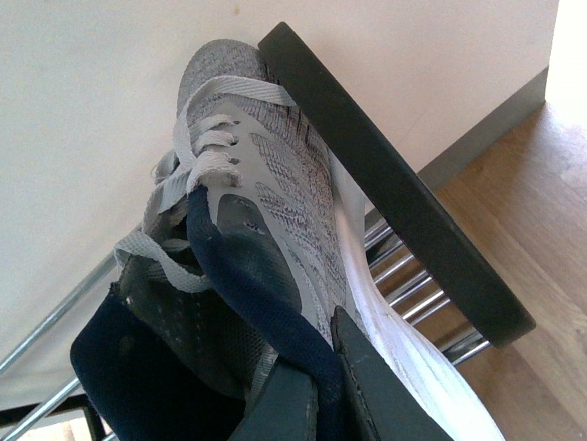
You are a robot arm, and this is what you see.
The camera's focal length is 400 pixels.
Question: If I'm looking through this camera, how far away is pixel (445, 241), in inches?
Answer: 5.9

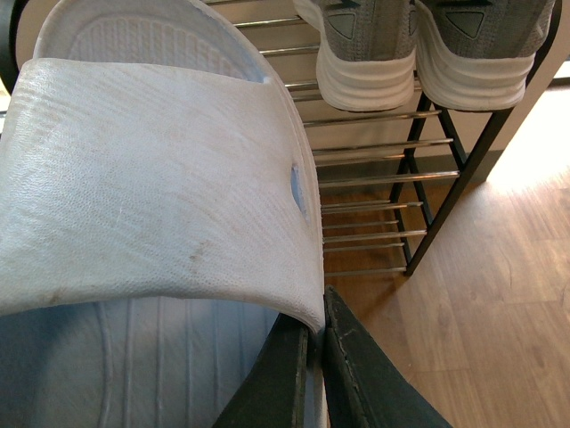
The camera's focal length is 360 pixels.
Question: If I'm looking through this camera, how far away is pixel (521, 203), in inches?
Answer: 32.6

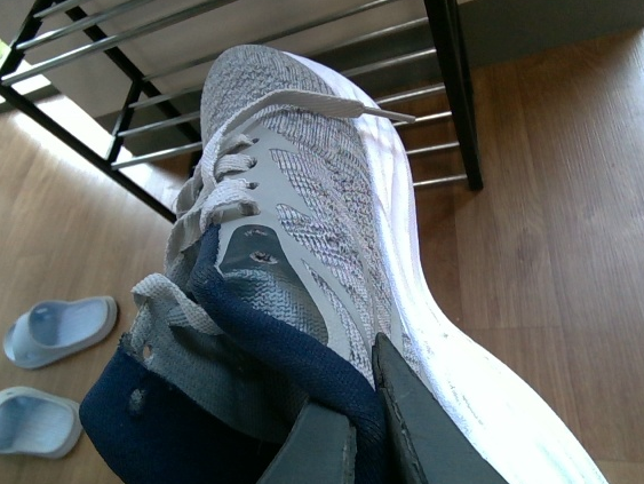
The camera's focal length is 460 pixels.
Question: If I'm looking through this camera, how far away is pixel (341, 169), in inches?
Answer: 6.5

